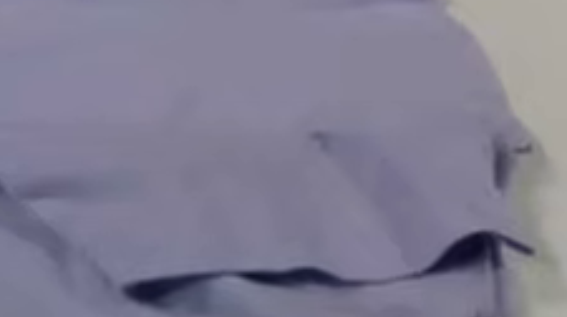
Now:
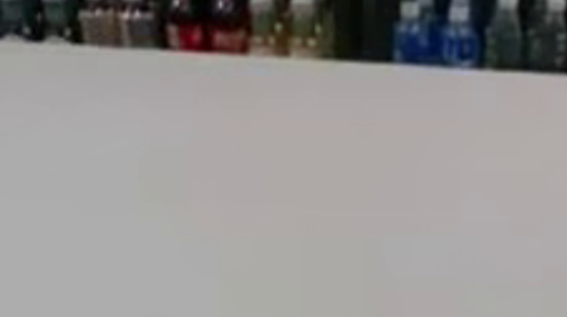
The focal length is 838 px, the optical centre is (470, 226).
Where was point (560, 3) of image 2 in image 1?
out of view
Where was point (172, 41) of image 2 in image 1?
out of view
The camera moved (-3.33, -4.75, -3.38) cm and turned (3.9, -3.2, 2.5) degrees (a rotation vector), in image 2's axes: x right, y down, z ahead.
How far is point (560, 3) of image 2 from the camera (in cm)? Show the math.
Match in image 1: out of view, so can't triangulate
Depth by eye ≈ 139.5 cm
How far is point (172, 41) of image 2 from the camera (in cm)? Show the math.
Match in image 1: out of view, so can't triangulate
Depth by eye ≈ 143.9 cm
